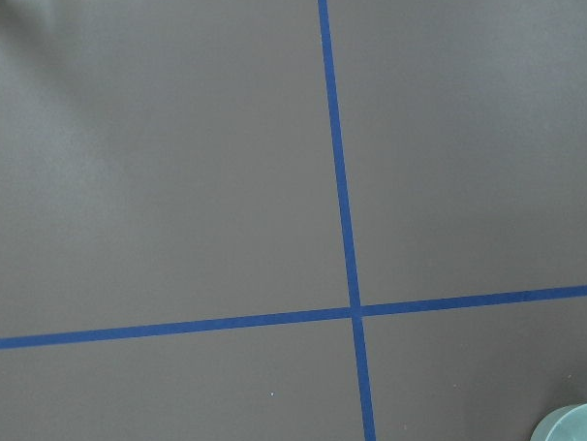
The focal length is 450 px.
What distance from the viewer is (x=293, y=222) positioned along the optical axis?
45.3 cm

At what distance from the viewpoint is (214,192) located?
0.46m

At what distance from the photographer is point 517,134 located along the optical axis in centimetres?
46.3

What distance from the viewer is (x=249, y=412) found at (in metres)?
0.42

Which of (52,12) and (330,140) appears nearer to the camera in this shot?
(330,140)

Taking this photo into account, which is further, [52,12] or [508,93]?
[52,12]

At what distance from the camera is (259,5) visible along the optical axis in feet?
1.64

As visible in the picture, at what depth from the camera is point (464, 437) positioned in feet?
1.34

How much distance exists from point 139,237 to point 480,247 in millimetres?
340

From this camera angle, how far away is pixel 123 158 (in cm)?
47.2

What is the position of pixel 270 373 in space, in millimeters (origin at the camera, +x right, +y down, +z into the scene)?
(-22, 145, 426)

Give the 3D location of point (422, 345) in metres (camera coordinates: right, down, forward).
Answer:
(0.123, 0.119, 0.426)

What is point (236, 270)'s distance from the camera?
445mm

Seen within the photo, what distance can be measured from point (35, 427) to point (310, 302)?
284 millimetres

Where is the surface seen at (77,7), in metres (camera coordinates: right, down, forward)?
(-0.243, -0.239, 0.506)

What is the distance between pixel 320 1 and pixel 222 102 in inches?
6.25

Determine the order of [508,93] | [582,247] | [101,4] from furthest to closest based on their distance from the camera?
[101,4], [508,93], [582,247]

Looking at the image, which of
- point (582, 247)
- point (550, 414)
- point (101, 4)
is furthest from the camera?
point (101, 4)

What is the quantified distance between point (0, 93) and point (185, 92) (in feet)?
0.66

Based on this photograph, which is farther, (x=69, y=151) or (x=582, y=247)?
(x=69, y=151)

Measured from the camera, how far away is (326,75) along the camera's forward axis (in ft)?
1.58

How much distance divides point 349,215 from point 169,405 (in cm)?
25.0

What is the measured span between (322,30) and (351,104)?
0.300 feet
